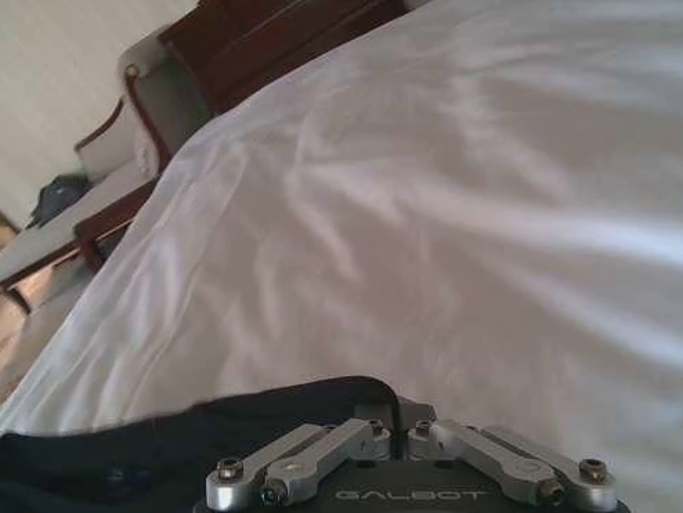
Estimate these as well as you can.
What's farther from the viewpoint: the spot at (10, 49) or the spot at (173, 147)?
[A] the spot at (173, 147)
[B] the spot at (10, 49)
B
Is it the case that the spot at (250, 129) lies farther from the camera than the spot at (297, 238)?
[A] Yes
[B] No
A
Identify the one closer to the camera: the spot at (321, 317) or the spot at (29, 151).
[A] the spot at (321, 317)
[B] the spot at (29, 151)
A
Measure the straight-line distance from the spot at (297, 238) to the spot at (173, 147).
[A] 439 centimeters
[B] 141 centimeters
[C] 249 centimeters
C
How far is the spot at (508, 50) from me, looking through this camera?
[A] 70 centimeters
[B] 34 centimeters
A
